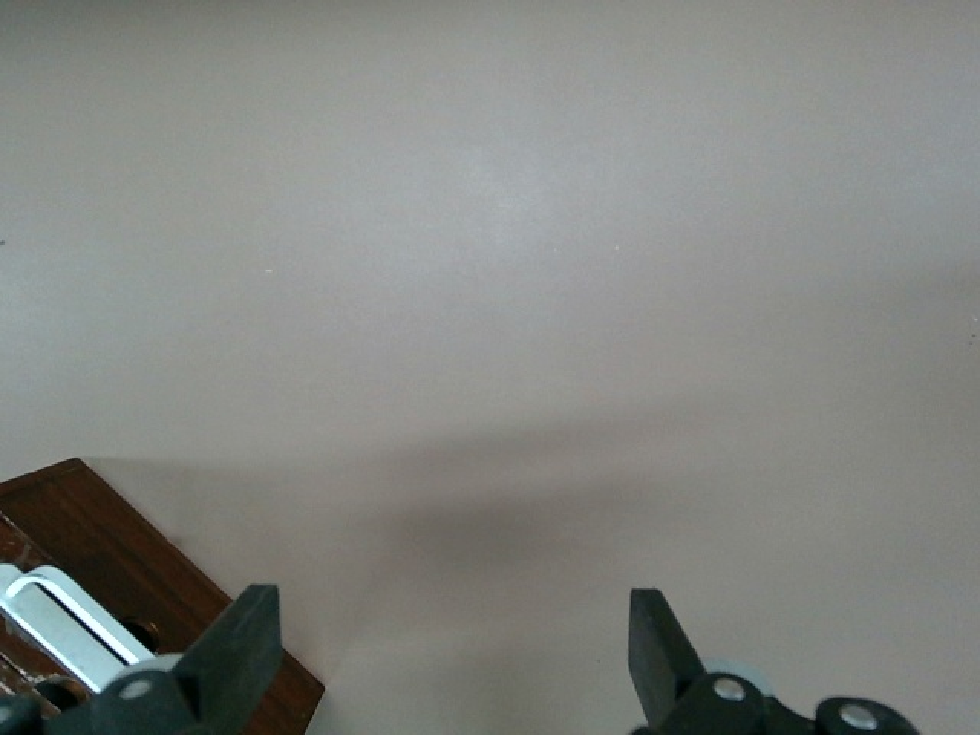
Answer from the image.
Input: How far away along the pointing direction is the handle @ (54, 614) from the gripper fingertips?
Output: 25.8 cm.
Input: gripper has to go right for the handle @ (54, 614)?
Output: no
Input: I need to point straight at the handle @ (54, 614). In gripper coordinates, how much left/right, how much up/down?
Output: Left: 31.7 cm, down: 17.2 cm.
